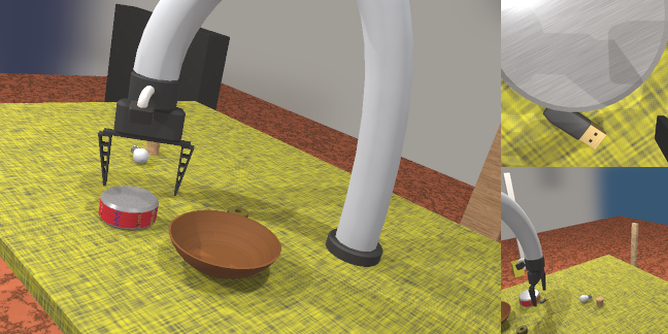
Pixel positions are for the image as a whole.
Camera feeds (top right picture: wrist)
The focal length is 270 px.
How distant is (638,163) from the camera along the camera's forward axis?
0.18m

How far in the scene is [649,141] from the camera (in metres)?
0.17

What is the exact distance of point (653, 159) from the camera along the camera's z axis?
176 mm

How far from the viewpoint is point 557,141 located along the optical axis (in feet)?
0.56

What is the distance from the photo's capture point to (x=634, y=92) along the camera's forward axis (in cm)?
16.4

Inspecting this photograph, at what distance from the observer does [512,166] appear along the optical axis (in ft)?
0.57

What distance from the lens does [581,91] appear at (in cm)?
12.6

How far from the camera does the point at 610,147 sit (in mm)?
173

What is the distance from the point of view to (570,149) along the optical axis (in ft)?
0.57
